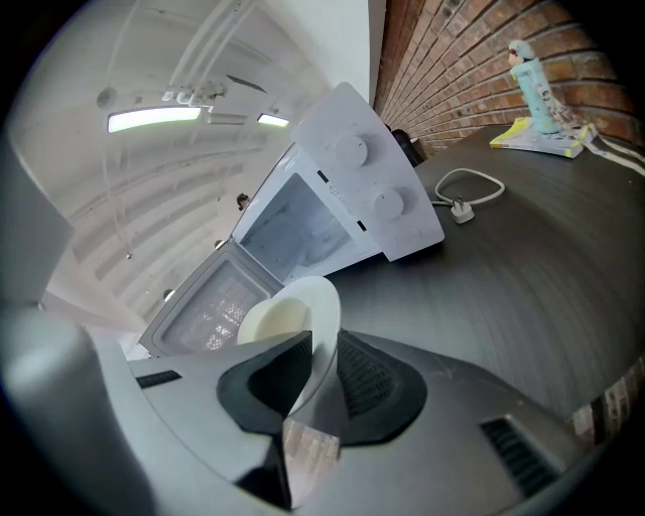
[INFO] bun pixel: no bun visible
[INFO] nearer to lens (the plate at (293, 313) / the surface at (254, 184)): the plate at (293, 313)
